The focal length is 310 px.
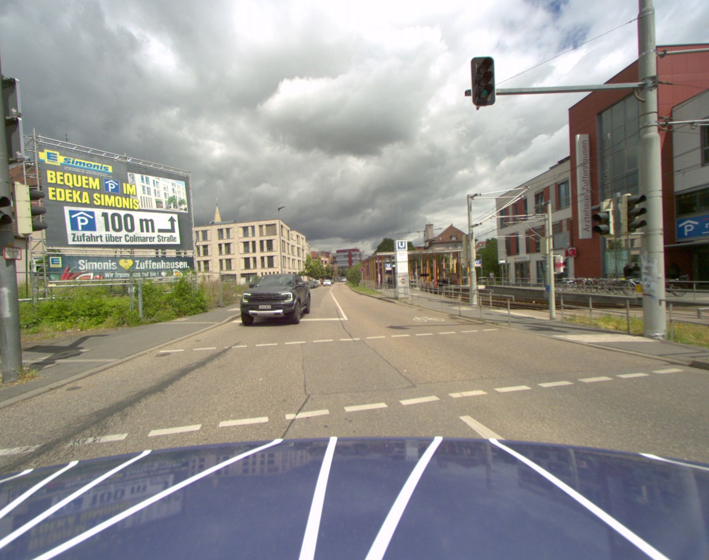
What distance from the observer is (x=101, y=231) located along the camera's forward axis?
12.9m

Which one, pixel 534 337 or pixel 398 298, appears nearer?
pixel 534 337

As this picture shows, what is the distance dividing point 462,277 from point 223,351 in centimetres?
4454

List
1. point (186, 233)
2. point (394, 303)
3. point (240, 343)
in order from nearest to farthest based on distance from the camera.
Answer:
point (240, 343)
point (186, 233)
point (394, 303)

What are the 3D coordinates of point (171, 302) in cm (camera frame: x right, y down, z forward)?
(-773, 95, 1249)

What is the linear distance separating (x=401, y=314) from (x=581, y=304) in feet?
39.8

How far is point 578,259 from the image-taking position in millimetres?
29786

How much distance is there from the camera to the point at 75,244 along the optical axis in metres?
12.2

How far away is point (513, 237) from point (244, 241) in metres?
50.0

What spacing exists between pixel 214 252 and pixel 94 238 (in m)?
57.0

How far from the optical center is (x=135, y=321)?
10.6 meters

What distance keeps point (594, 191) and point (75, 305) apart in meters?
36.0

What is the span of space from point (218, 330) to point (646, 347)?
11.6 metres

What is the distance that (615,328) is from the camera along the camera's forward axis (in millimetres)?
8942

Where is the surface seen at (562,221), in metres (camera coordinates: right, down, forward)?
(20.89, -5.89, 33.16)

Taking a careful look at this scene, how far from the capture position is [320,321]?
1231 cm

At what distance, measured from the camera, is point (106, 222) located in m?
13.0

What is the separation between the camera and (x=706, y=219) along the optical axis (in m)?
20.8

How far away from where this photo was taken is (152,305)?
1166 cm

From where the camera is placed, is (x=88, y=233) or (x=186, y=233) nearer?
(x=88, y=233)

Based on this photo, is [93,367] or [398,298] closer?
[93,367]

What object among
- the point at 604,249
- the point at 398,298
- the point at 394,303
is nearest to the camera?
the point at 394,303

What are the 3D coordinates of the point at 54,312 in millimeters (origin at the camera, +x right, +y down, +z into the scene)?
(-10800, 1154, 10394)
